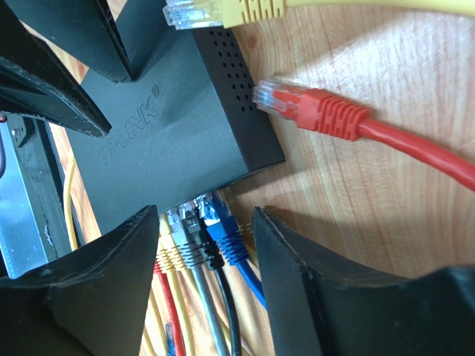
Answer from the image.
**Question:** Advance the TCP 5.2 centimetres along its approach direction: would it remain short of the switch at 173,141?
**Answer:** No.

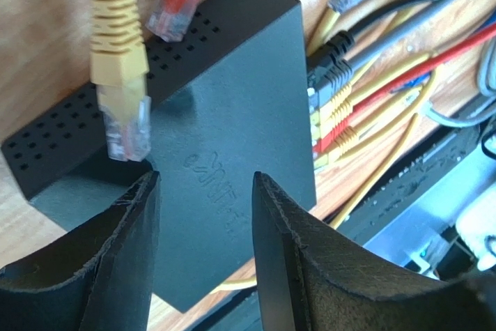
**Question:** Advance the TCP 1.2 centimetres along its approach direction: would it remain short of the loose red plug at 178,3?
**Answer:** Yes.

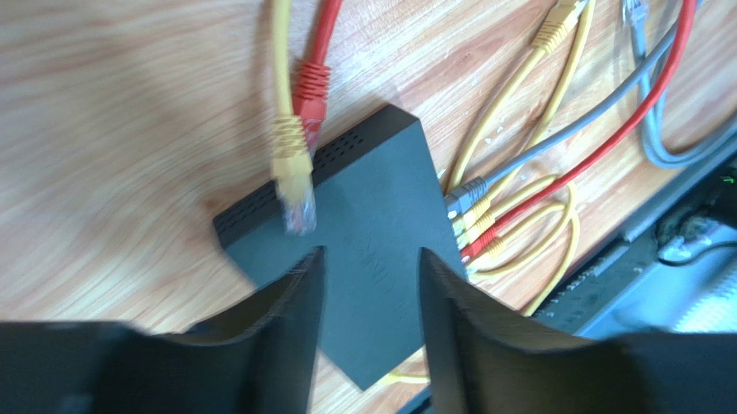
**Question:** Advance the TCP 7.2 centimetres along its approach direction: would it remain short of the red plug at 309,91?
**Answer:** No.

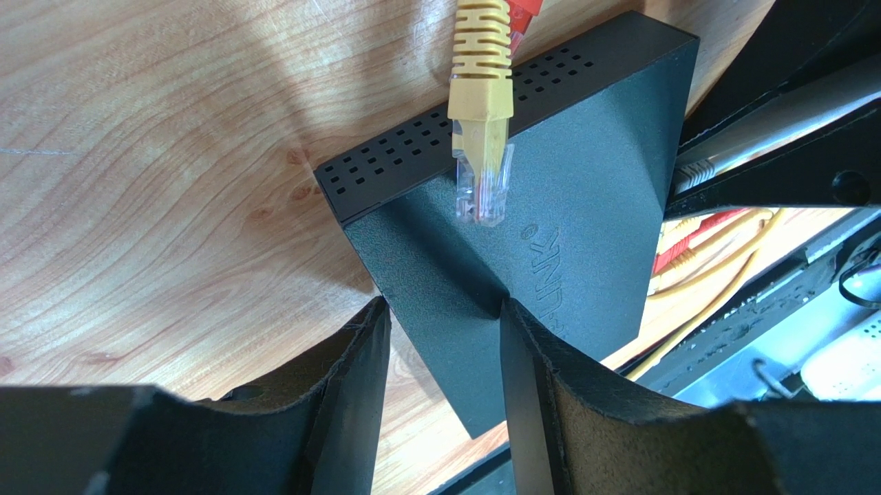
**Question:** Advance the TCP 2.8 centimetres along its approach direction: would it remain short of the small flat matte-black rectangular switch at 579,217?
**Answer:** No.

